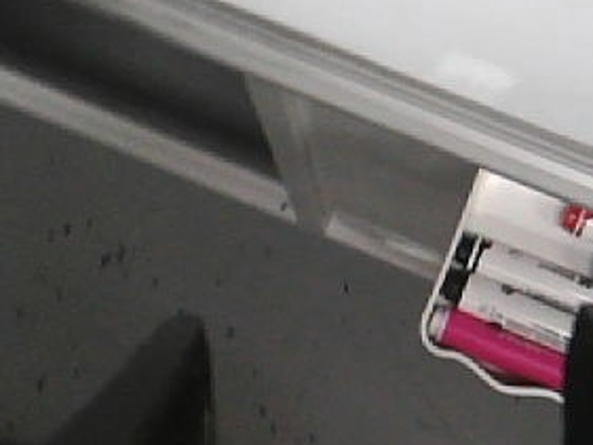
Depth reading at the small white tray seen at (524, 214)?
About 44.3 cm.

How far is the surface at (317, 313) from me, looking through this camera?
About 114.3 cm.

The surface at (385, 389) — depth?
About 111.8 cm.

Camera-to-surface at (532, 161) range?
About 29.5 cm.

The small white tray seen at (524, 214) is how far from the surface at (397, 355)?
About 69.7 cm.

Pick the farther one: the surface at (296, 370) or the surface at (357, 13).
The surface at (296, 370).

